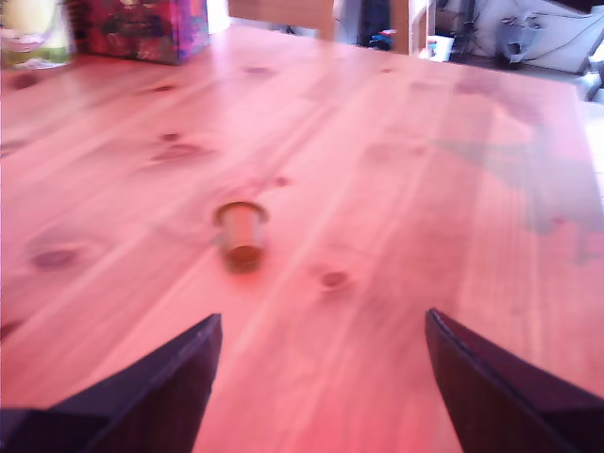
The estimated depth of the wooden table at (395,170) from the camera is 32.9 centimetres.
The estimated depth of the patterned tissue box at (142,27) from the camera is 45.8 centimetres.
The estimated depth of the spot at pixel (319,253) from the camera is 24.9 centimetres.
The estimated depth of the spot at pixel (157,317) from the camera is 20.6 centimetres.
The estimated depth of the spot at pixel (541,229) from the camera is 28.0 centimetres.
